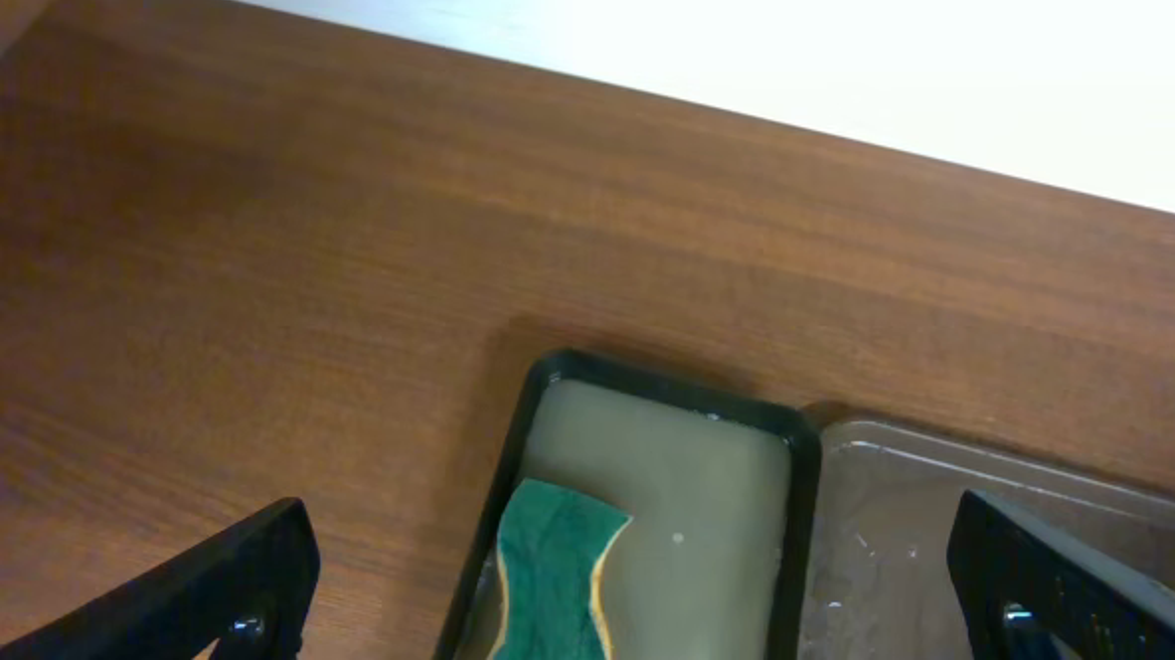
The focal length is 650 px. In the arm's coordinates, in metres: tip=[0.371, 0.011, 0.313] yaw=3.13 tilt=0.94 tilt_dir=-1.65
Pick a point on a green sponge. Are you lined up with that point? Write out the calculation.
Green sponge: pixel (559, 527)
Spot straight below the gripper: (584, 606)
Gap right in the picture ≈ -0.016 m
Gap up in the picture ≈ 0.042 m
Picture right, in the arm's axes = (cos(yaw), sin(yaw)) = (cos(3.13), sin(3.13)) = (-1.000, 0.012)
Picture up, in the arm's axes = (-sin(yaw), cos(yaw)) = (-0.012, -1.000)
Move = gap right × picture right + gap up × picture up = -0.016 × (-1.000, 0.012) + 0.042 × (-0.012, -1.000) = (0.015, -0.042) m
Target = tip + move = (0.371, 0.011) + (0.015, -0.042) = (0.386, -0.031) m
Distance to move = √(0.015² + (-0.042)²) = 0.045 m
Lined up (within 0.02 m)? 0.045 ≥ 0.02, so no
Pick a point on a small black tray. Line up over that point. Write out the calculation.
Small black tray: pixel (567, 364)
Spot straight below the gripper: (584, 606)
Gap right in the picture ≈ -0.018 m
Gap up in the picture ≈ 0.148 m
Picture right, in the arm's axes = (cos(yaw), sin(yaw)) = (cos(3.13), sin(3.13)) = (-1.000, 0.012)
Picture up, in the arm's axes = (-sin(yaw), cos(yaw)) = (-0.012, -1.000)
Move = gap right × picture right + gap up × picture up = -0.018 × (-1.000, 0.012) + 0.148 × (-0.012, -1.000) = (0.016, -0.148) m
Target = tip + move = (0.371, 0.011) + (0.016, -0.148) = (0.387, -0.137) m
Distance to move = √(0.016² + (-0.148)²) = 0.149 m
Lined up before moving (within 0.02 m)? 0.149 ≥ 0.02, so no
